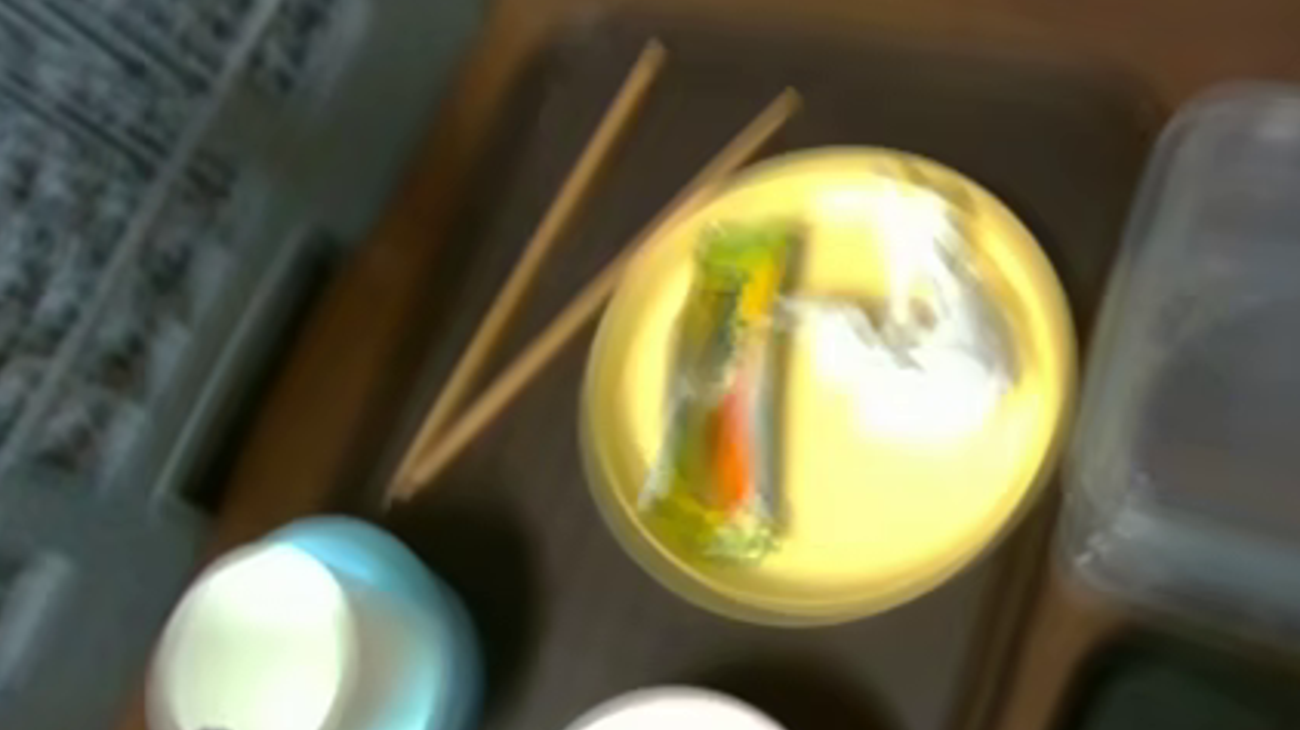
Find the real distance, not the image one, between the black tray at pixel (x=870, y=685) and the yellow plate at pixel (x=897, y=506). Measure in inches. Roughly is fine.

3 in.

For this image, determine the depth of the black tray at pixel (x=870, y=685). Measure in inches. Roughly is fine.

14 in.

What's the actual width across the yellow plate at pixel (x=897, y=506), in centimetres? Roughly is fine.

20 cm.

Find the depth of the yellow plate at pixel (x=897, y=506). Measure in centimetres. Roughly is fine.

38 cm.

